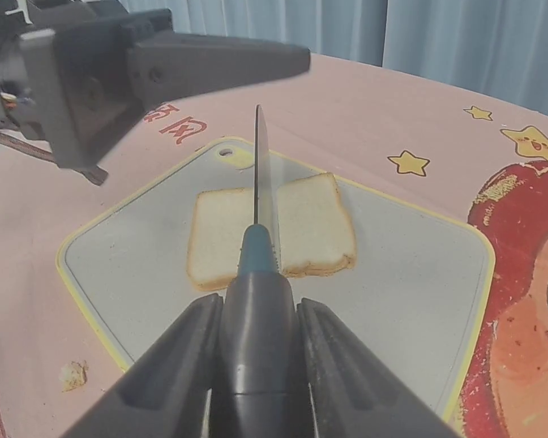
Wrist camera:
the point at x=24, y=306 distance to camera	16.7 centimetres
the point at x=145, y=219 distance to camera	21.9 centimetres
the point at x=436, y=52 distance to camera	70.8 centimetres
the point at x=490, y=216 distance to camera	19.7 centimetres
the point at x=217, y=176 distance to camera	24.9 centimetres
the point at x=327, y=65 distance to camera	43.1 centimetres
